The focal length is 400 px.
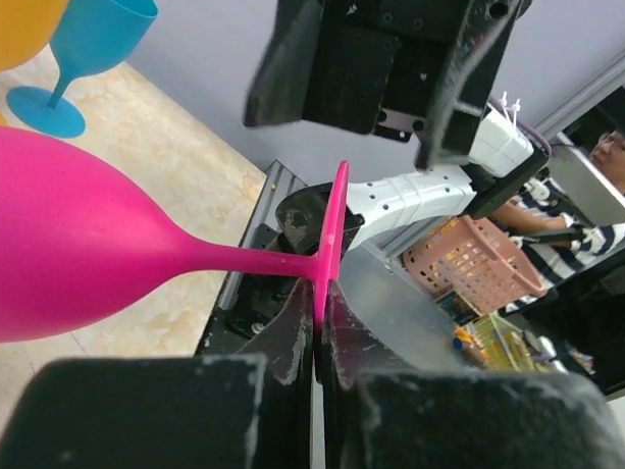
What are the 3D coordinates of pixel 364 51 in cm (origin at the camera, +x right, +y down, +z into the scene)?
(2.6, -9.0, 19.6)

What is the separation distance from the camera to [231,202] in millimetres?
577

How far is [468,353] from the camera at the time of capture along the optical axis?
0.757 meters

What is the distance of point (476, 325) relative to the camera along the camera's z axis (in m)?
1.175

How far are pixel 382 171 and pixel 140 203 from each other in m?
0.648

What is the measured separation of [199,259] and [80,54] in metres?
0.346

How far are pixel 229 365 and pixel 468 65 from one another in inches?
6.84

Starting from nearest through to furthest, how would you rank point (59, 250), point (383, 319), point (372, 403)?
point (372, 403)
point (59, 250)
point (383, 319)

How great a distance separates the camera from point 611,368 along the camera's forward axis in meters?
3.500

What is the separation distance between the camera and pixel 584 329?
4.147m

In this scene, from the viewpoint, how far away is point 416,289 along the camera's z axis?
825mm

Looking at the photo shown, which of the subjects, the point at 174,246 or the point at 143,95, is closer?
the point at 174,246

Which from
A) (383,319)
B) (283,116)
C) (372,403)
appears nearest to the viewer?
(372,403)

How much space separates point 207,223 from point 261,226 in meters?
0.086

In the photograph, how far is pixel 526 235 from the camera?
1.296 meters

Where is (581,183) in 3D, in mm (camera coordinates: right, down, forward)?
(585, -112, 850)

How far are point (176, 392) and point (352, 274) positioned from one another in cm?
65.2

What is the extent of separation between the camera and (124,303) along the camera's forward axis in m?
0.138

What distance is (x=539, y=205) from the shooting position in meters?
1.307

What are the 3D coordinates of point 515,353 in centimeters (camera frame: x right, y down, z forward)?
(56.2, 32.9, 108.6)

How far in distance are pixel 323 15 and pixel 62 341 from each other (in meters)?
0.293

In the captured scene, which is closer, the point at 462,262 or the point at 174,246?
the point at 174,246

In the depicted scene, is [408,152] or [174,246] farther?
[408,152]
